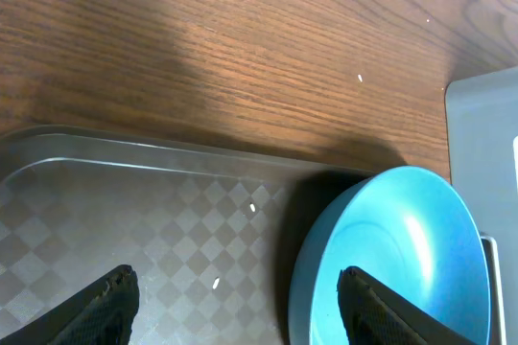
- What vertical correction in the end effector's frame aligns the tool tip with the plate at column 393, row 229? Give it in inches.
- Down by 3.8 in
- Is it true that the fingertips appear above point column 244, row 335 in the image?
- Yes
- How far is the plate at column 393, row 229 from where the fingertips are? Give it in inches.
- About 9.1 in
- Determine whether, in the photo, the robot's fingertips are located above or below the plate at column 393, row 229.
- Below
